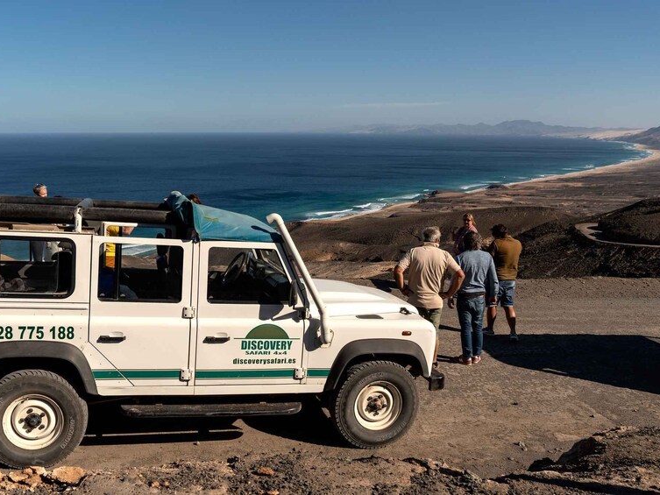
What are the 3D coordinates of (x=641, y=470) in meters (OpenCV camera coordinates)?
(2.51, 1.80, 5.42)

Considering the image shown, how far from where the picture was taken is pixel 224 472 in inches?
208

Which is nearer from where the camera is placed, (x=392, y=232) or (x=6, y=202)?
(x=6, y=202)

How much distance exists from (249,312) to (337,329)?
2.69ft

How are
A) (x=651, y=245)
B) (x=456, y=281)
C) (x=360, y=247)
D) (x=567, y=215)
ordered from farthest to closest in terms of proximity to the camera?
(x=567, y=215) > (x=360, y=247) > (x=651, y=245) > (x=456, y=281)

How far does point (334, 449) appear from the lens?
245 inches

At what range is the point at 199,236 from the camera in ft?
18.5

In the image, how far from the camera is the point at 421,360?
6295mm

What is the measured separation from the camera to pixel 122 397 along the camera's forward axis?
572cm

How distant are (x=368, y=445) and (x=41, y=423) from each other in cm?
293

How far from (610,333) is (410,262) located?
15.8 ft

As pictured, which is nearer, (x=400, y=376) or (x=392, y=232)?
(x=400, y=376)

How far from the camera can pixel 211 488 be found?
4.96 m

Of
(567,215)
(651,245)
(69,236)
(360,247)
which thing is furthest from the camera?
(567,215)

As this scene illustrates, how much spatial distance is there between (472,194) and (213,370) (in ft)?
199

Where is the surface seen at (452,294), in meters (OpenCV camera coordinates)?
(1.51, 0.58, 8.16)

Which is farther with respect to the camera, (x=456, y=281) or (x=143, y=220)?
(x=456, y=281)

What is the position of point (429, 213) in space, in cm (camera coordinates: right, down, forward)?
(709, -245, 4749)

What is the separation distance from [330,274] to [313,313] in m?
14.5

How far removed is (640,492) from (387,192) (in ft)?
234

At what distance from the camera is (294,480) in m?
5.18

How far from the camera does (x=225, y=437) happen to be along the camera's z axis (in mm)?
6389

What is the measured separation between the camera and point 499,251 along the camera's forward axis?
988 centimetres
